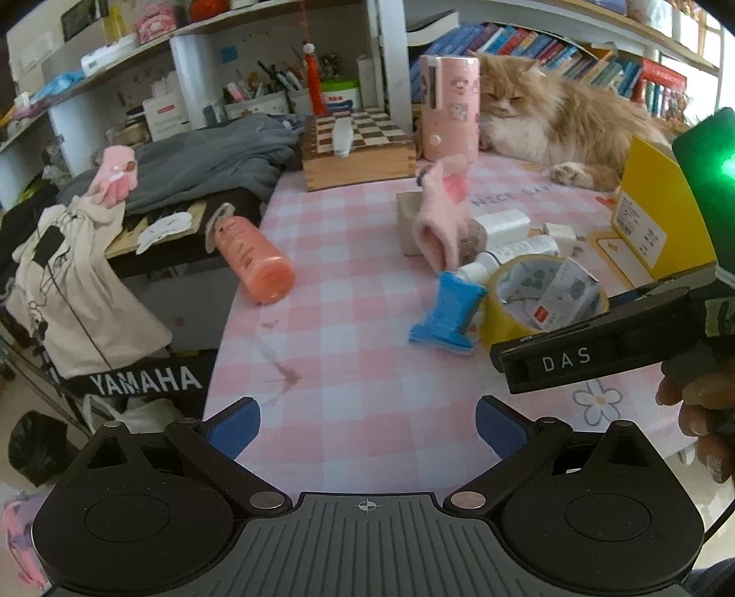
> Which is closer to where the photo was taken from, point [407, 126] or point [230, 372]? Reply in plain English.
Between point [407, 126] and point [230, 372], the one that comes first in depth is point [230, 372].
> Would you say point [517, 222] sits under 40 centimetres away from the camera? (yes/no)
yes
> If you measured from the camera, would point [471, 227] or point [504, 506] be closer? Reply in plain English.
Between point [471, 227] and point [504, 506], the lens is nearest to point [504, 506].
